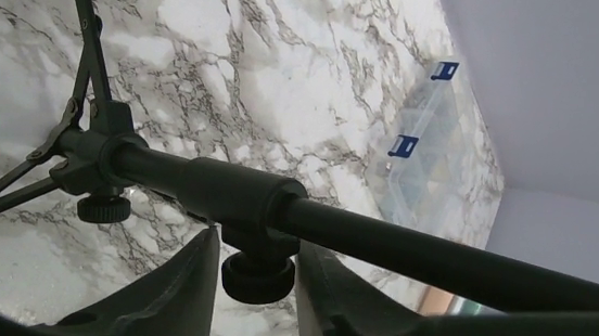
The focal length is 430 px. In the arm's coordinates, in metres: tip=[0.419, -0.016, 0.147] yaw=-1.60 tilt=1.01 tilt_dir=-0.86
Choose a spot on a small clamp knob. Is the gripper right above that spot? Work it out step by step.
Small clamp knob: at (259, 276)
Spot straight below the gripper: (84, 181)
Error right in the picture ~ -0.020 m (as if seen from straight overhead; perspective puts the point's pixel right of the landing spot)
Error up in the picture ~ 0.000 m
Picture right, in the arm's axes = (cos(yaw), sin(yaw)) = (cos(-1.60), sin(-1.60)) = (-0.029, -1.000)
Picture up, in the arm's axes = (-sin(yaw), cos(yaw)) = (1.000, -0.029)
Move = error right * picture right + error up * picture up = -0.020 * (-0.029, -1.000) + 0.000 * (1.000, -0.029) = (0.001, 0.020) m
Goal = tip + move = (0.419, -0.016) + (0.001, 0.020) = (0.420, 0.004) m
Distance to move = sqrt(0.001**2 + 0.020**2) = 0.02002 m
Lined up (within 0.02 m)? 0.02002 >= 0.02, so no
